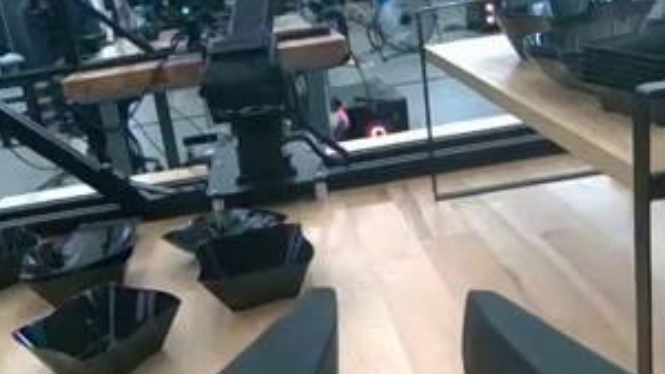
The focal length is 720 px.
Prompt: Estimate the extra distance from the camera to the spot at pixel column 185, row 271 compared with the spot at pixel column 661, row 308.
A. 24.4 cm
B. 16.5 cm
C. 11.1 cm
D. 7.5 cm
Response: B

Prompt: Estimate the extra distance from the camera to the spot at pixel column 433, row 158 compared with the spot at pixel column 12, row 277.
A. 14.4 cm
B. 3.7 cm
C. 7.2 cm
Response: A

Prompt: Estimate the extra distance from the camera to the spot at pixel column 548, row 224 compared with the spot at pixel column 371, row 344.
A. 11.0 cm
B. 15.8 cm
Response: B

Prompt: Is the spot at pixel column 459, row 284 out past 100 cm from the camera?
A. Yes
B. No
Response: B

